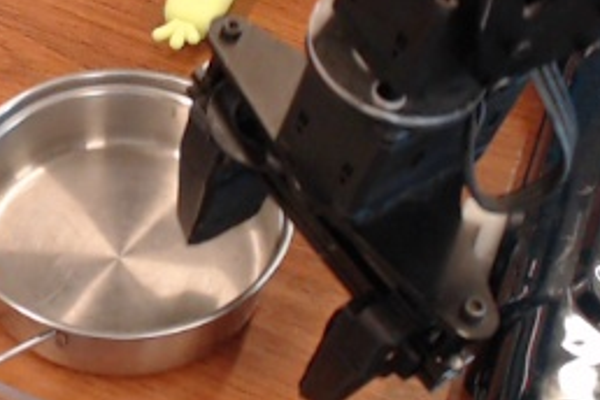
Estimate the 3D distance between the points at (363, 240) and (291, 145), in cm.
2.8
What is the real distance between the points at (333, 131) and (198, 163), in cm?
6.0
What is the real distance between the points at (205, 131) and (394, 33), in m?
0.085
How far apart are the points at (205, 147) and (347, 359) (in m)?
0.063
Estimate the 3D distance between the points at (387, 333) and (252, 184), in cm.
7.1
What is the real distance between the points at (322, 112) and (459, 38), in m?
0.046
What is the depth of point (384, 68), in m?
0.291
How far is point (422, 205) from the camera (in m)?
0.333
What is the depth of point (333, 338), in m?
0.342
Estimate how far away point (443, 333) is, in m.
0.323
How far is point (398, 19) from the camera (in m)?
0.282
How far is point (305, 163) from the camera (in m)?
0.331
